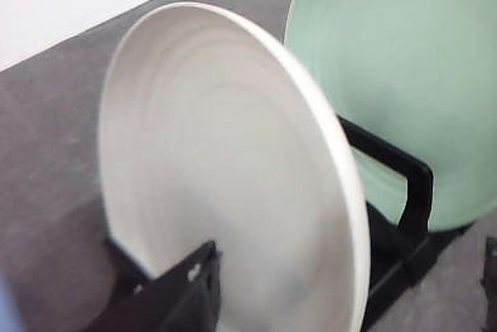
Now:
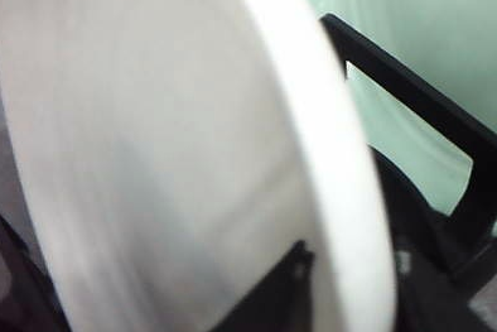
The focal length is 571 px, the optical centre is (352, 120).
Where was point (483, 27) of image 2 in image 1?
[407, 99]
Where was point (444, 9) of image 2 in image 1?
[381, 91]
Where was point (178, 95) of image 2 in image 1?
[227, 147]
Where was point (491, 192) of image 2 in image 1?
[421, 198]
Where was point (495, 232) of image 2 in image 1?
[429, 229]
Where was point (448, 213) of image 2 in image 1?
[397, 222]
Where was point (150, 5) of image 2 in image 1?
[209, 98]
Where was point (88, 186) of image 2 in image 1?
[157, 226]
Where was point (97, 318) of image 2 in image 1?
hidden
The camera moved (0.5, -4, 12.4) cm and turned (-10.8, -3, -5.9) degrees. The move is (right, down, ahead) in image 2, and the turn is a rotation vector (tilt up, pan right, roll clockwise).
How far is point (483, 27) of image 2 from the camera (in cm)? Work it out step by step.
In image 1: (407, 99)
Lens distortion: small
With the camera's turn undone = (407, 99) rotated by (10.8, 3, 5.9) degrees = (447, -4)
Parallax in x = 447 - 483 = -36 px
Pixels from centre = 447 - 352 = 95 px
Depth = (focal length * move right - pixels from centre * move ahead) / parallax = (571 * 0.5 - 95 * 12.4) / (-36) = (285.5 - 1178) / (-36) = -892.5 / (-36) = 24.8 cm
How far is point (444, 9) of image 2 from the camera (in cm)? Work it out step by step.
In image 1: (381, 91)
Lens distortion: small
With the camera's turn undone = (381, 91) rotated by (10.8, 3, 5.9) degrees = (421, -15)
Parallax in y = -15 - 9 = -24 px
Pixels from centre = -15 - 120 = -135 px
Depth = (focal length * move down - pixels from centre * move ahead) / parallax = (571 * (-4) - (-135) * 12.4) / (-24) = (-2284 - (-1674)) / (-24) = -610 / (-24) = 25.4 cm
